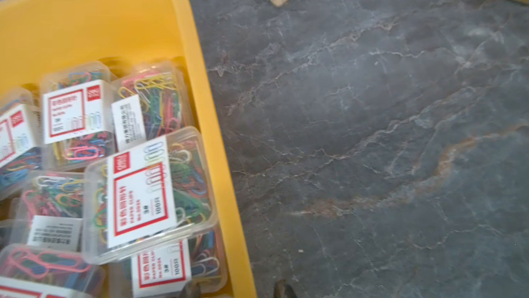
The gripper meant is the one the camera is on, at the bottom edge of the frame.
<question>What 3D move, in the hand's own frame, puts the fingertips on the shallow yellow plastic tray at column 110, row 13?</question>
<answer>3.2 inches to the left, 3.8 inches up, 4.3 inches forward.</answer>
